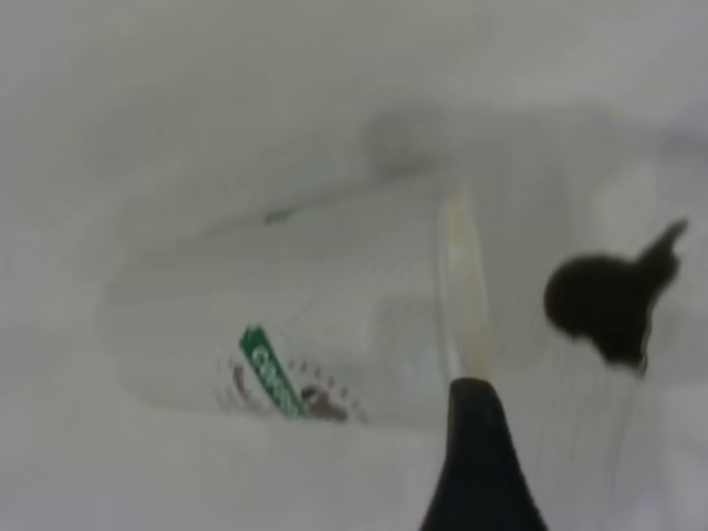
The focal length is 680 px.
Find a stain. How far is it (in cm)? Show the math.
Pixel: (602, 299)
Edges: (562, 264), (659, 296)
Size in pixels = sqrt((659 - 562)^2 + (296 - 264)^2) = 102 px
Actual size ≈ 3.8 cm
Depth = focal length * actual size / size in pixels = 680 * 3.8 / 102 = 25.3 cm
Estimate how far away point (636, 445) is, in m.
0.271
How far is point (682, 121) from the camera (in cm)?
25.6
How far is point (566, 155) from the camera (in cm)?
26.3
